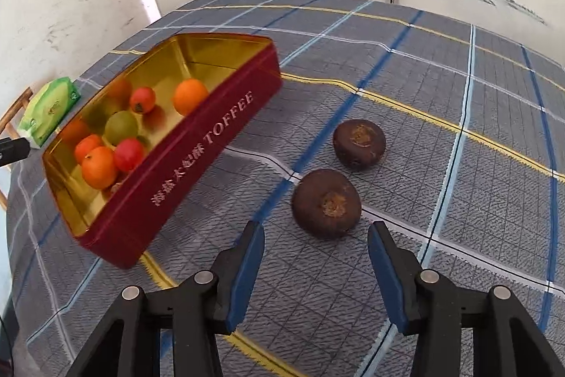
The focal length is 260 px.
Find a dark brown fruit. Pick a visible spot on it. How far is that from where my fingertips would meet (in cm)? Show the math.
Where the fingertips would meet: pixel (317, 232), depth ≈ 12.9 cm
Dark brown fruit: pixel (324, 202), depth ≈ 13.8 cm
Forward = object depth − fingertip depth = 13.8 − 12.9 = 0.9 cm
Right of the fingertips ≈ 0.4 cm
Down from the fingertips ≈ -1.4 cm
Straight-line distance = √(forward² + right² + down²) = √(0.9² + 0.4² + (-1.4)²) = 1.7 cm
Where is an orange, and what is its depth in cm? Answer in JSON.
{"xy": [189, 92], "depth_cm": 21.5}
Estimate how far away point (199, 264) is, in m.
0.138
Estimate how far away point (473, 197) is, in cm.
16.0
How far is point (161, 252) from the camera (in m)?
0.144
